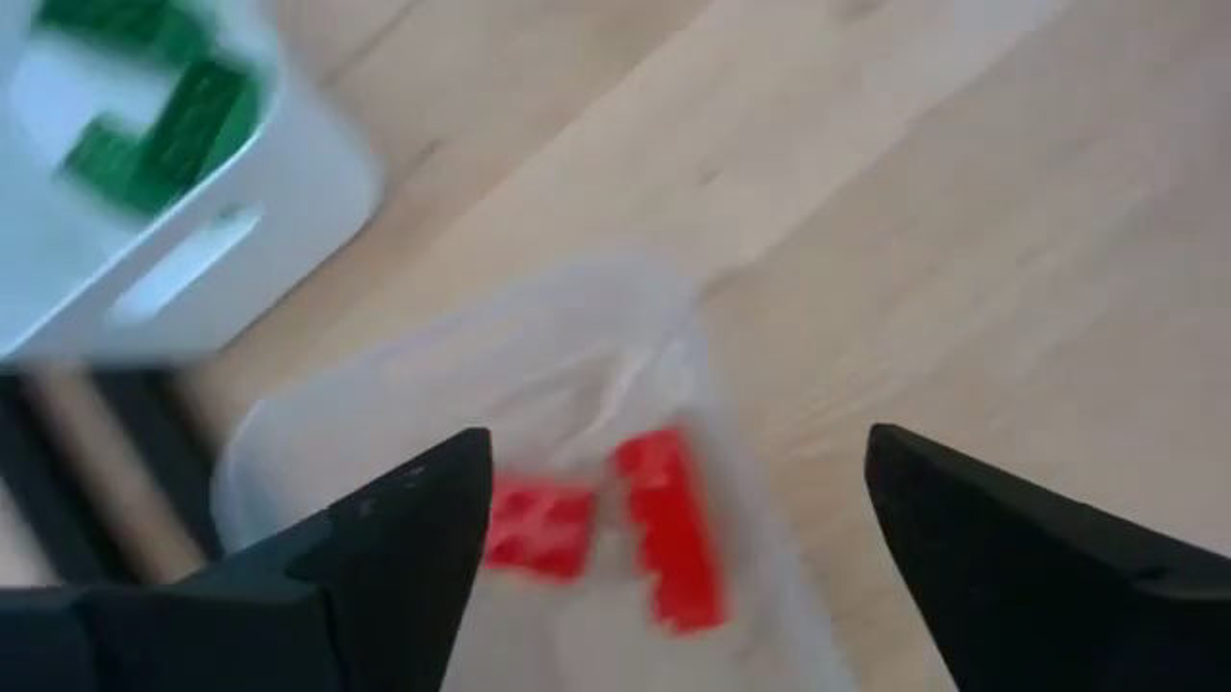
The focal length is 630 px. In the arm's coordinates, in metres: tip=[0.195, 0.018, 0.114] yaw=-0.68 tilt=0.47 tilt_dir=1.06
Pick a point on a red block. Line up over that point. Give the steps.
Red block: at (678, 556)
Where the gripper would land: (678, 440)
Error right in the image ≈ -0.002 m
Error up in the image ≈ -0.041 m
Image right, in the arm's axes = (cos(yaw), sin(yaw)) = (cos(-0.68), sin(-0.68)) = (0.778, -0.629)
Image up, in the arm's axes = (-sin(yaw), cos(yaw)) = (0.629, 0.778)
Move = error right × image right + error up × image up = -0.002 × (0.778, -0.629) + (-0.041) × (0.629, 0.778) = (-0.027, -0.031) m
New position = tip + move = (0.195, 0.018) + (-0.027, -0.031) = (0.168, -0.013) m
Length of the move = √((-0.027)² + (-0.031)²) = 0.041 m
Lined up before the move (within 0.02 m)? 0.041 ≥ 0.02, so no
